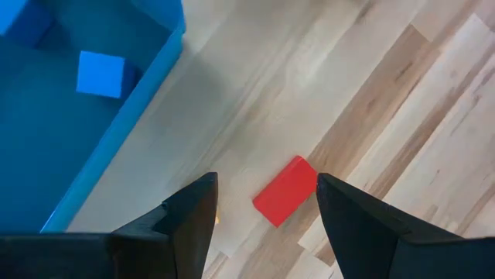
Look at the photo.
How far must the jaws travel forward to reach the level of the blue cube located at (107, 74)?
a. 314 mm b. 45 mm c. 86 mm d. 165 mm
c
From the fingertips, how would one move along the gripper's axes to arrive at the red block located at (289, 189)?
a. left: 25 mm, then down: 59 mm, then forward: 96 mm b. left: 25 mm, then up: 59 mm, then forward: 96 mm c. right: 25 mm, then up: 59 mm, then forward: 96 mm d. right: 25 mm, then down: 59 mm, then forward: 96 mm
d
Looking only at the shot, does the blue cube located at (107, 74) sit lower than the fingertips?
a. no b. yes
a
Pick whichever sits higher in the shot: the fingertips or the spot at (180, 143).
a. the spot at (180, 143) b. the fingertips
a
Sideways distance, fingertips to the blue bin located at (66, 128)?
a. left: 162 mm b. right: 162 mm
a
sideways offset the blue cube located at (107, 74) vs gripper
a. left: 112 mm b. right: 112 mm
a
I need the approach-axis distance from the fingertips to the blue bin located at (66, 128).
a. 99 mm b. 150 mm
a
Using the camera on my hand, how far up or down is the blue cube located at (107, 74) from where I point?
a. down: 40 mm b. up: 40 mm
b
